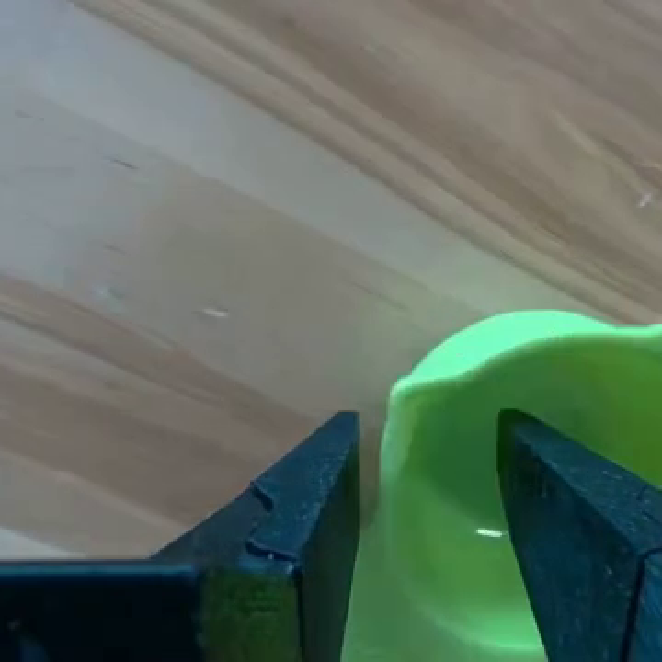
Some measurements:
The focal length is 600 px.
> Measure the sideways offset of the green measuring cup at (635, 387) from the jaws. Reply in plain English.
Taken left-right from the claw, the green measuring cup at (635, 387) is located 3.9 cm right.
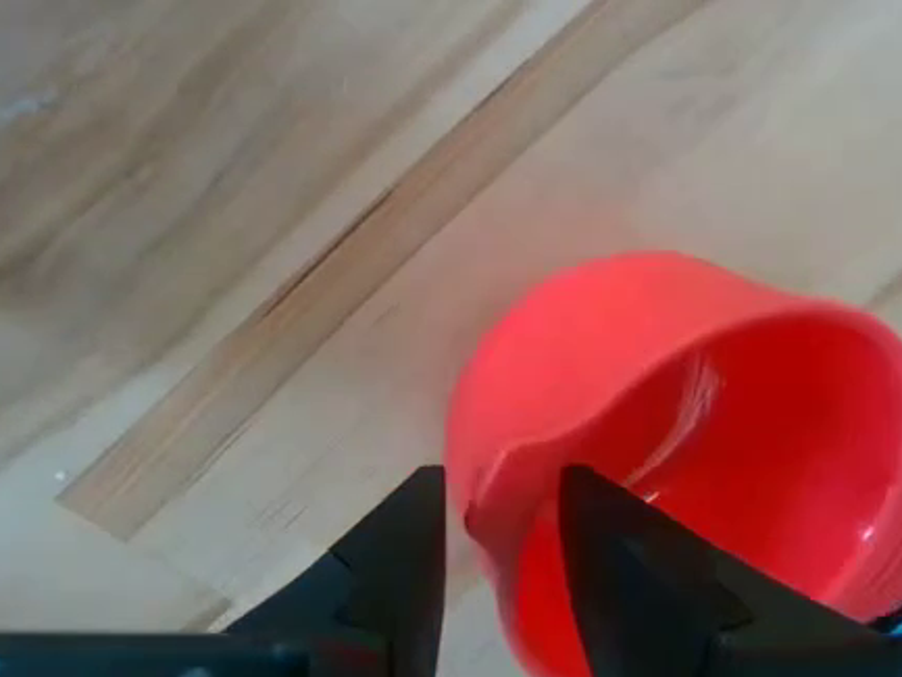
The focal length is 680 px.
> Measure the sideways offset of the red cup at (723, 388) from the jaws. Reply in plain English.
Taken left-right from the claw, the red cup at (723, 388) is located 4.7 cm right.
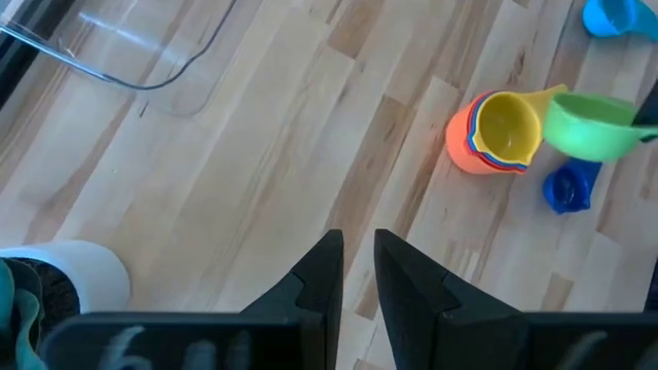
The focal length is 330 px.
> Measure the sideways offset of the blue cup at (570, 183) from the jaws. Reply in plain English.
Taken left-right from the claw, the blue cup at (570, 183) is located 27.4 cm right.
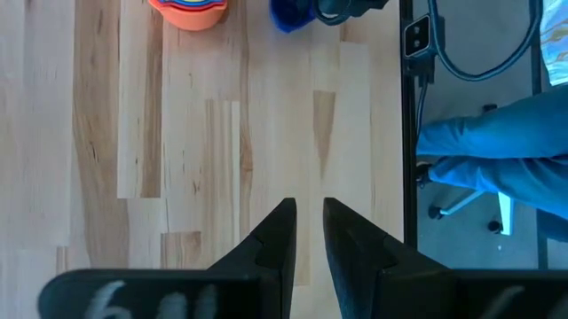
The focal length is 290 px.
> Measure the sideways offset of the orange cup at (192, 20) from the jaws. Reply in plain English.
Taken left-right from the claw, the orange cup at (192, 20) is located 11.1 cm left.
